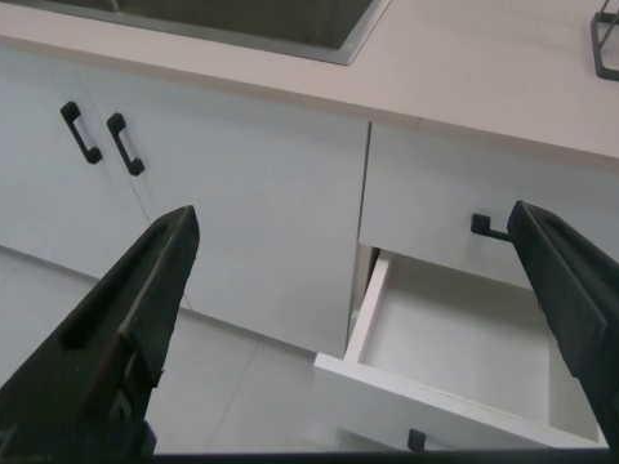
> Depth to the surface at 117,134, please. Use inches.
21.5 inches.
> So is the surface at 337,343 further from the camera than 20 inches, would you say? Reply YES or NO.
YES.
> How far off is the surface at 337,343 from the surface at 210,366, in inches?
12.8 inches.
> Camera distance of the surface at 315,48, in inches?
17.7 inches.
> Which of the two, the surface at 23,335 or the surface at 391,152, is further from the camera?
The surface at 23,335.
